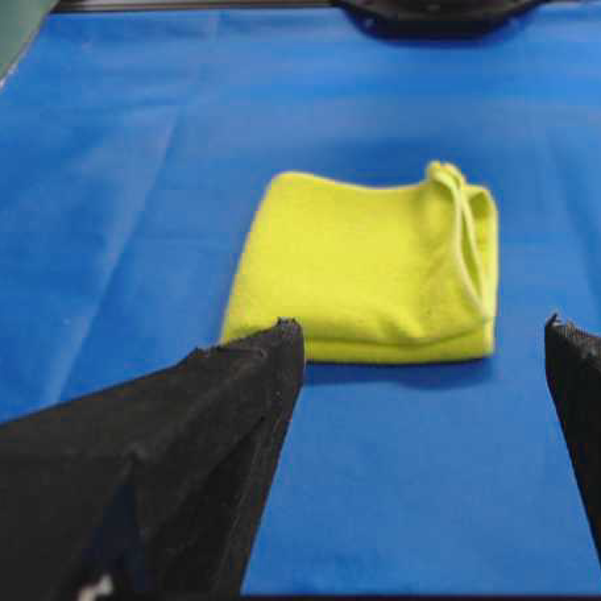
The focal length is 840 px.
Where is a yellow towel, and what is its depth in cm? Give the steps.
Location: (385, 273)
Edge pixels: (239, 262), (496, 262)
Size in pixels = 496 − 239 = 257 px
Real size ≈ 14.5 cm
Distance from the camera = focal length × real size / size in pixels = 840 × 14.5 / 257 = 47.4 cm
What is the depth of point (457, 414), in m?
0.41
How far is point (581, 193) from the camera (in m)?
0.55
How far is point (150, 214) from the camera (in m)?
0.55
